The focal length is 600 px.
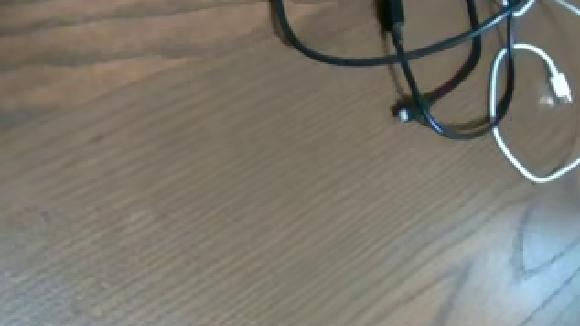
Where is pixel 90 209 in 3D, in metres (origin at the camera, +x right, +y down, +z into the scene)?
(-0.081, 0.019, 0.241)

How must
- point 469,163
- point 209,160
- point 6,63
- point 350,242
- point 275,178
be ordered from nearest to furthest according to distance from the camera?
point 6,63 → point 209,160 → point 275,178 → point 350,242 → point 469,163

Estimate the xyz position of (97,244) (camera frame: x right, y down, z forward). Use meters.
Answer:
(-0.079, 0.033, 0.241)

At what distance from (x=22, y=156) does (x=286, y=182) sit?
0.126 m

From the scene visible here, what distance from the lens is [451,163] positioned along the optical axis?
382 mm

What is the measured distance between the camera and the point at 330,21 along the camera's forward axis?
13.20 inches

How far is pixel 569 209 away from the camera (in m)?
0.461

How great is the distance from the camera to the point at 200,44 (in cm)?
28.3

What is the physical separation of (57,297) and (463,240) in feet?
0.826

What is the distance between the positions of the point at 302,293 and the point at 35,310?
0.422 ft

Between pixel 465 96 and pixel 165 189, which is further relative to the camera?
pixel 465 96

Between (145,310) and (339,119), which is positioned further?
(339,119)

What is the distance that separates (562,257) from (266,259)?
0.269 meters

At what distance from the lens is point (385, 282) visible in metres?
0.334

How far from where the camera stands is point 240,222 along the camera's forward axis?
0.283 m

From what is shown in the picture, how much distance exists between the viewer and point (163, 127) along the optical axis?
26.6 centimetres

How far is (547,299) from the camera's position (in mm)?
427

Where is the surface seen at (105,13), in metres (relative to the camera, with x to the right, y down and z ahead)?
(-0.080, -0.064, 0.257)

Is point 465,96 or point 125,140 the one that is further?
point 465,96

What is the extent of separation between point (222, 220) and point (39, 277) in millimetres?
84

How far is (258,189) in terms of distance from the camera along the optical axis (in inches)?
11.49

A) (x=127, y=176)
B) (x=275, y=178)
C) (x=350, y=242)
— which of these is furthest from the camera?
(x=350, y=242)

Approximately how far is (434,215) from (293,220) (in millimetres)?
108
